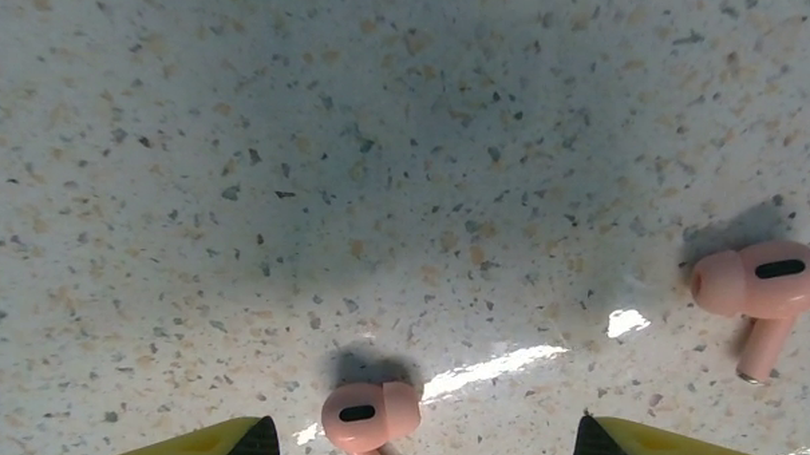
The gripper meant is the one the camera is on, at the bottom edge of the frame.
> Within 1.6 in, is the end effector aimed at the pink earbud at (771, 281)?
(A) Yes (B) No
(B) No
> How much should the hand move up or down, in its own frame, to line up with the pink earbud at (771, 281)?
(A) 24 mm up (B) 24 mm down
(A) 24 mm up
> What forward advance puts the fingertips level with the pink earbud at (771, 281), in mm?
17 mm
